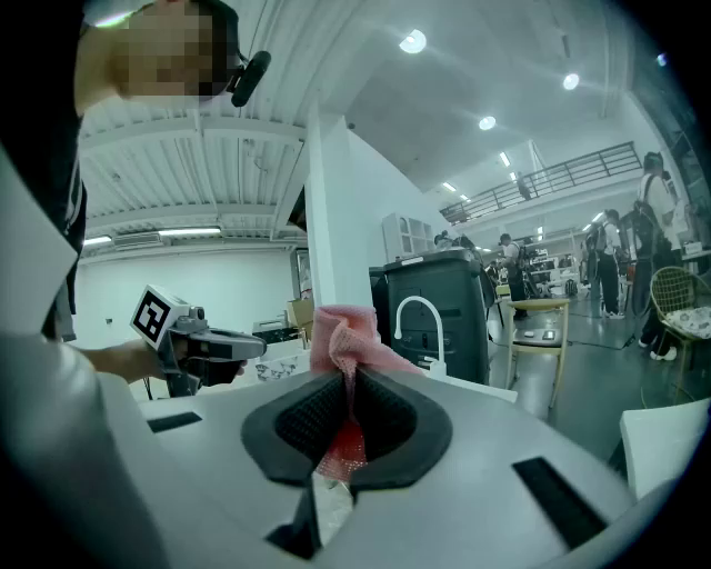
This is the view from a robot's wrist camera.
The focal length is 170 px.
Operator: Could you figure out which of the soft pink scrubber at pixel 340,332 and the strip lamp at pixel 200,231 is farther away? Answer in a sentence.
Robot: Between the soft pink scrubber at pixel 340,332 and the strip lamp at pixel 200,231, the greater distance from the camera belongs to the strip lamp.
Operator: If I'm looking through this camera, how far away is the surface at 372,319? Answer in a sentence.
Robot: The surface at 372,319 sits 11 cm from the camera.
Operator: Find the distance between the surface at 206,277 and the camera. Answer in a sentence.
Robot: The surface at 206,277 lies at roughly 279 cm from the camera.
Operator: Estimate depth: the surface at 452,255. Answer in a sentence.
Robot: From where the picture was taken, the surface at 452,255 is about 80 cm away.
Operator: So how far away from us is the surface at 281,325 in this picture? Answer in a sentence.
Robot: The depth of the surface at 281,325 is 203 cm.
